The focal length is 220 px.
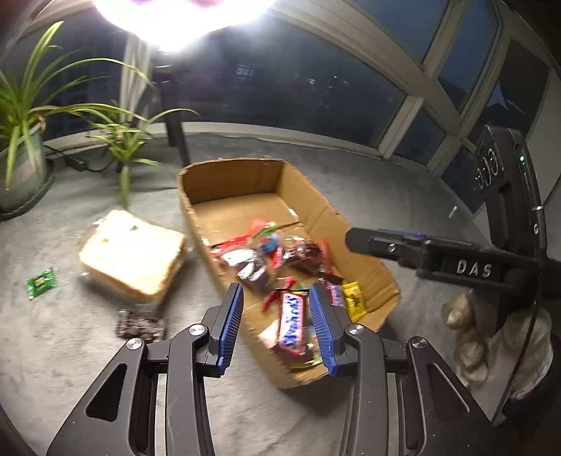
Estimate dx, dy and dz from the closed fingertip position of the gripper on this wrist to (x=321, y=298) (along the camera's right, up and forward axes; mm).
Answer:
(22, 3, -31)

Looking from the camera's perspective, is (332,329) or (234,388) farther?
(234,388)

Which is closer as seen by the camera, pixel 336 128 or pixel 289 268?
pixel 289 268

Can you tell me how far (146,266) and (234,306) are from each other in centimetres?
12.1

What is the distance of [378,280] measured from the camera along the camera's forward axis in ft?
0.78

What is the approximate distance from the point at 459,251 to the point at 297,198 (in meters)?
0.26

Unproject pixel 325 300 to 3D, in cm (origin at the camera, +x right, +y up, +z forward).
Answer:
(2.4, -3.3, 9.9)

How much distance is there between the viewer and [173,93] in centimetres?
23.3

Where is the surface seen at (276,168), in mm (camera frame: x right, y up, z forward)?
(-1, 98, 319)

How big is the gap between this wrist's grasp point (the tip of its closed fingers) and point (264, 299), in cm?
9.4

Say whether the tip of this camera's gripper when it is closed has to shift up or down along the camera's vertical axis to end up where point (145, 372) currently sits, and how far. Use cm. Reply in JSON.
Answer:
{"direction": "down", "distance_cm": 1.9}

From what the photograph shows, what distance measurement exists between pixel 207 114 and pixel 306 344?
486 millimetres

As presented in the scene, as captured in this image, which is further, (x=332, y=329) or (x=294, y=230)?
(x=294, y=230)

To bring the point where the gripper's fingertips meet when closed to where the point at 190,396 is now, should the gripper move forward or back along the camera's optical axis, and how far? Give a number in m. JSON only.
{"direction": "back", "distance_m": 0.085}

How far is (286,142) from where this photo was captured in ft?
1.76

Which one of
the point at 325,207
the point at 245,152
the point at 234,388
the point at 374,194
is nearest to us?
the point at 234,388

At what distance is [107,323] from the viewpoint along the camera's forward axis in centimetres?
14.4

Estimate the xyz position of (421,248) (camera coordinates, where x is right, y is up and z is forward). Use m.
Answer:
(0.075, -0.008, 0.094)

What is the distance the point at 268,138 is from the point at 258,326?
46.1cm

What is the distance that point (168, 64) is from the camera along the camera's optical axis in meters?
0.20

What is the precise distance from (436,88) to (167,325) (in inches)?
41.93

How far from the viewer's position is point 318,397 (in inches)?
6.47

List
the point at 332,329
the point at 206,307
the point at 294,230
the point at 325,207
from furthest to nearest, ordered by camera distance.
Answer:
the point at 294,230 > the point at 325,207 > the point at 206,307 > the point at 332,329

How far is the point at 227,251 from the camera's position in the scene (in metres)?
0.24

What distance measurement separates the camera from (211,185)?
27.6 cm

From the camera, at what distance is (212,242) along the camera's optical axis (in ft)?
0.81

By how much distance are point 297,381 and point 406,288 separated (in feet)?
0.92
